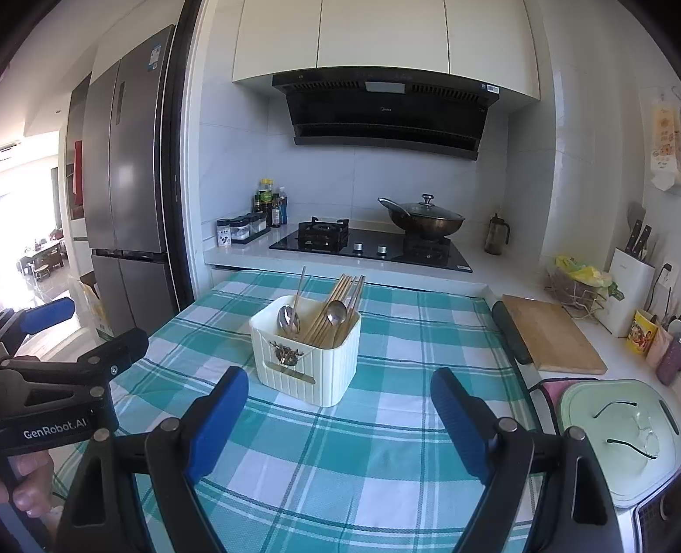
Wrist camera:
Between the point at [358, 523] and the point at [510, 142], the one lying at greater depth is the point at [510, 142].
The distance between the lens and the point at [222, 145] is 946mm.
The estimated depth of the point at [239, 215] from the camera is 1182mm.
